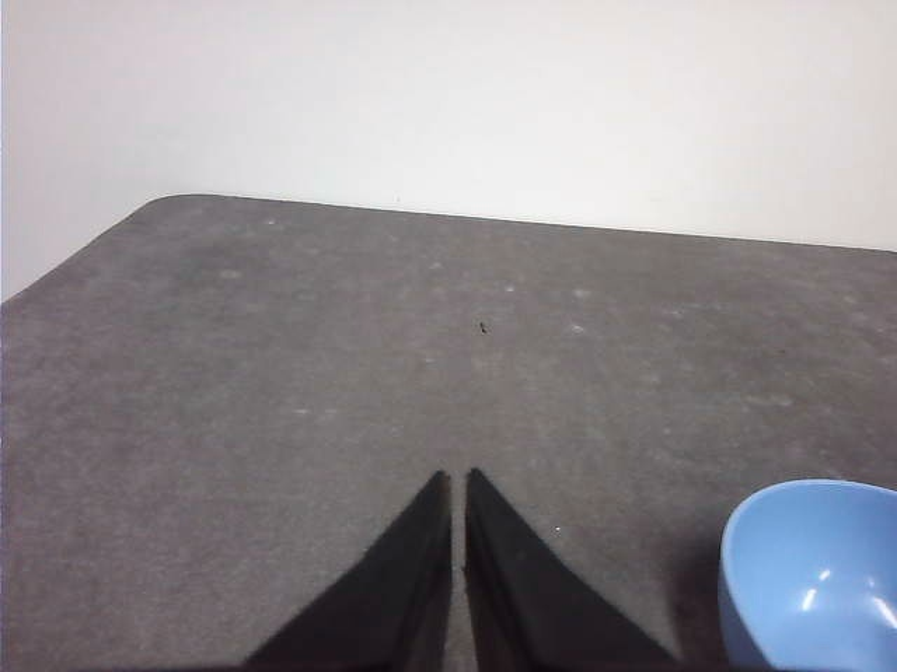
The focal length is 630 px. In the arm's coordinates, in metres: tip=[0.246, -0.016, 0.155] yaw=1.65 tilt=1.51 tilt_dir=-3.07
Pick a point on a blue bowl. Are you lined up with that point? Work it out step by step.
Blue bowl: at (815, 574)
Where the gripper would land if lowered vertically: below the picture
Gap right in the picture ≈ 0.158 m
Gap up in the picture ≈ 0.104 m
Picture right, in the arm's axes = (cos(yaw), sin(yaw)) = (cos(1.65), sin(1.65)) = (-0.079, 0.997)
Picture up, in the arm's axes = (-sin(yaw), cos(yaw)) = (-0.997, -0.079)
Move = gap right · picture right + gap up · picture up = 0.158 · (-0.079, 0.997) + 0.104 · (-0.997, -0.079) = (-0.116, 0.149) m
Target = tip + move = (0.246, -0.016) + (-0.116, 0.149) = (0.130, 0.133) m
Length of the move = √((-0.116)² + 0.149²) = 0.189 m
Lined up (within 0.02 m)? 0.189 ≥ 0.02, so no
